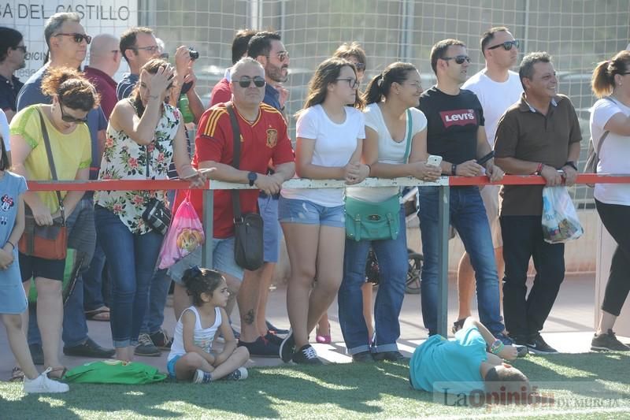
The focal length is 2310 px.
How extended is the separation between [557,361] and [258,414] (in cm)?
383

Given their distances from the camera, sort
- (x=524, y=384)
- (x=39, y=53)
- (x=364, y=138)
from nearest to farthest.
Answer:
1. (x=524, y=384)
2. (x=364, y=138)
3. (x=39, y=53)

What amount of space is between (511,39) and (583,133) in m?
6.84

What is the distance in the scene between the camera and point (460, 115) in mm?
15539

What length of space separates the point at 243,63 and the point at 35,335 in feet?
6.93

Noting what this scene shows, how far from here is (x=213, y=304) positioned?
43.9 feet

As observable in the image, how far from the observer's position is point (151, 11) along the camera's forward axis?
21.1 metres

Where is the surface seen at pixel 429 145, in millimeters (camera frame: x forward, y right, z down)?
(15664, 776, -437)

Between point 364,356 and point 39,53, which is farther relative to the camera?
point 39,53

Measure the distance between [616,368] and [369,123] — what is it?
7.34 ft

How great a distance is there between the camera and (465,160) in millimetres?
15594

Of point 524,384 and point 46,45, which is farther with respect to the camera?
point 46,45

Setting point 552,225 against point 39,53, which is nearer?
point 552,225

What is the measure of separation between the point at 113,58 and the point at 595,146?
11.5 feet

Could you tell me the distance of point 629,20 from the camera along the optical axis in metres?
25.6

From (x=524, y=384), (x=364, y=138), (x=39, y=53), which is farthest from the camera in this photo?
(x=39, y=53)

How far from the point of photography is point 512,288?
15.9 meters

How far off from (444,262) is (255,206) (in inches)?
56.5

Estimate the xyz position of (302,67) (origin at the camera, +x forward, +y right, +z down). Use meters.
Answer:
(22.66, -0.12, -1.40)

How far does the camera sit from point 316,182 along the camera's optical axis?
14312mm

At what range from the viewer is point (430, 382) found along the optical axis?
1300 cm

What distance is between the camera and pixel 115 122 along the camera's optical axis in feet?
44.6

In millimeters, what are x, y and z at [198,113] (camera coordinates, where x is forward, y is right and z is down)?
(17312, -869, -719)
